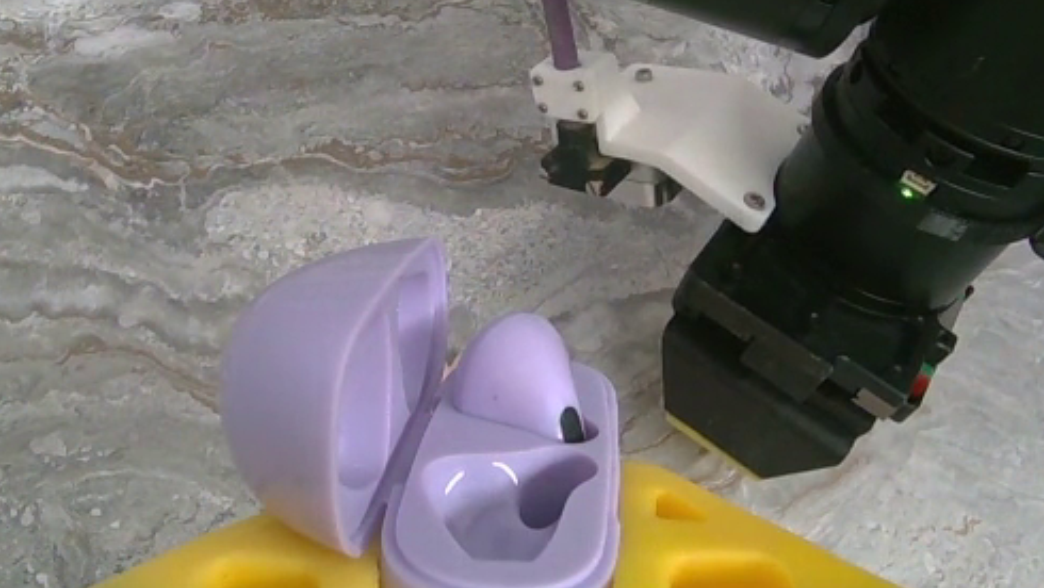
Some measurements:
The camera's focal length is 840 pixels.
Would a rightward swipe starting at the lilac earbud near (510, 378), as seen by the camera, head toward the lid near (335, 356)? No.
If this photo were flipped vertically, which side of the lilac earbud near (510, 378) would the lid near (335, 356) appear on, left or right? Left.
